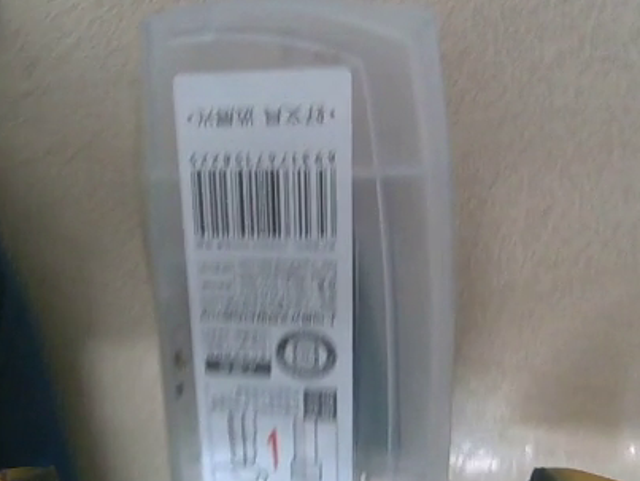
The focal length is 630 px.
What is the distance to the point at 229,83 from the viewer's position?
3.28 inches

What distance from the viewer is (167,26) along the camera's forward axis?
0.100m

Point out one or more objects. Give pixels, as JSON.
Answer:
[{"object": "clear case", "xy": [291, 292]}]

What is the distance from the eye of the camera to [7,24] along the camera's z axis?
0.341 feet

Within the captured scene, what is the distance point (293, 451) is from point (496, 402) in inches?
1.45

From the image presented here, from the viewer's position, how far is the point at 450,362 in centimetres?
10.4

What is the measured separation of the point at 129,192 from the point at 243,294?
0.033m

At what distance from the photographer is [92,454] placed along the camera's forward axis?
0.400 ft

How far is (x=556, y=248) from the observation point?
99 mm

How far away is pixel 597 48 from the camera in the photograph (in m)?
0.091

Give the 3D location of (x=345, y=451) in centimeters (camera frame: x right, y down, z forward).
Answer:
(0.4, 3.2, 9.2)

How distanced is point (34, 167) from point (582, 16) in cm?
9.1

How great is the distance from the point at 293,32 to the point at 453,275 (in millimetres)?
46

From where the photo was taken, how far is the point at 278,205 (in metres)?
0.085

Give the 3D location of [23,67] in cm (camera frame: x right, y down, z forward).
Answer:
(-5.1, -3.0, 10.5)
